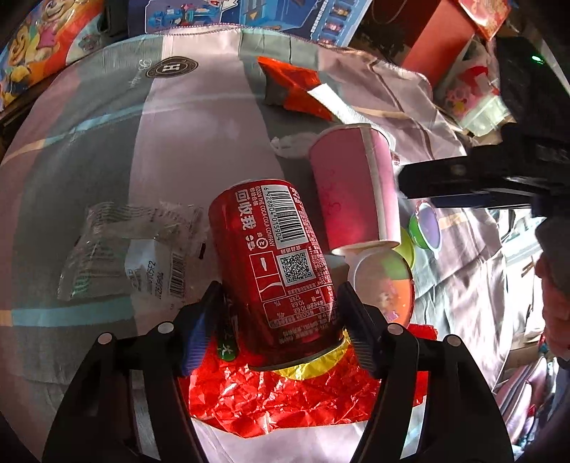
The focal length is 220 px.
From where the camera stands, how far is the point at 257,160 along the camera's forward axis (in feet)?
0.622

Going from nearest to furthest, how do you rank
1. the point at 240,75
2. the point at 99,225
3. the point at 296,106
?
1. the point at 99,225
2. the point at 296,106
3. the point at 240,75

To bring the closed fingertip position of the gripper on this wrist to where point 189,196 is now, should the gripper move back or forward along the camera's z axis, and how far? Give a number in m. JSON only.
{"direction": "forward", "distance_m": 0.028}

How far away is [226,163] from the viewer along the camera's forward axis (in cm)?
18.0

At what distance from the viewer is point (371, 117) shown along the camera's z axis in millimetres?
291

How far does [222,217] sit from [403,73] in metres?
0.539

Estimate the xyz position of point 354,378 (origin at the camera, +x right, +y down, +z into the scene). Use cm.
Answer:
(5.3, 10.3, 12.3)

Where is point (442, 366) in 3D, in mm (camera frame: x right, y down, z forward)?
(56, 46, 49)

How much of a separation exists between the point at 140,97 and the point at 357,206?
0.274 meters

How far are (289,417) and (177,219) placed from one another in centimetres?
15.4

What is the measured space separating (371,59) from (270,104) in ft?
1.071

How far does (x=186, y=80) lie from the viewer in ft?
0.731

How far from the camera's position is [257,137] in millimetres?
202

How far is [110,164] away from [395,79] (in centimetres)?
54.3

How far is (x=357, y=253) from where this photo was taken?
15.6cm

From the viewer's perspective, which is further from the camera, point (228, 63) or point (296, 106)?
point (228, 63)

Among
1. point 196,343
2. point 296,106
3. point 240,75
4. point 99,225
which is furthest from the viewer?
point 240,75

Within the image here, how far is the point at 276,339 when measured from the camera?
0.086 metres

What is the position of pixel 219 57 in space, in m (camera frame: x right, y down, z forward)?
(-0.096, -0.287, 0.268)

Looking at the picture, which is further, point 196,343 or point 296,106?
point 296,106

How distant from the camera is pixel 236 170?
179 mm

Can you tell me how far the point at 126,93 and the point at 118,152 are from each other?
122mm

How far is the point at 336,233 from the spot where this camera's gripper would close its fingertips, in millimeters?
53

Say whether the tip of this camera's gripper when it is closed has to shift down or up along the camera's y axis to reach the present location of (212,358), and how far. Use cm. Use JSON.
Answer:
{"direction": "down", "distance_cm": 4.2}

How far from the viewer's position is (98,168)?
14.6cm

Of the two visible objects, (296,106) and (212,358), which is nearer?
(212,358)

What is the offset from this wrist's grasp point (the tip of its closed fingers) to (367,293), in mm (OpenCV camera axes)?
(65, 10, 16)
